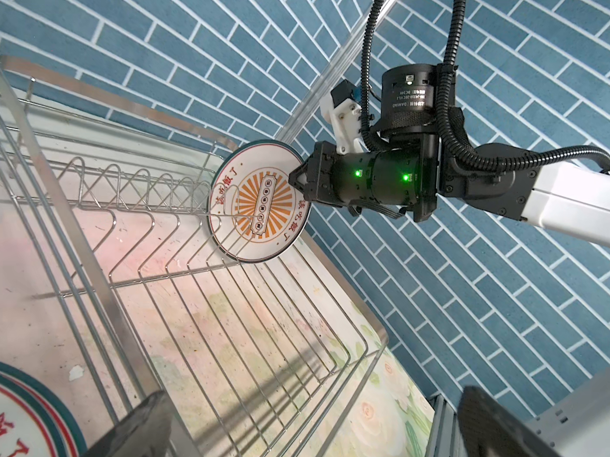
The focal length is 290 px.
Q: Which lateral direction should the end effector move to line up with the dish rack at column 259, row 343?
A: left
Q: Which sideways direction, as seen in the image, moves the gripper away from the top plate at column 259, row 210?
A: right
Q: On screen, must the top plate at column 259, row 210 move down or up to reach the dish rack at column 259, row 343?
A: down
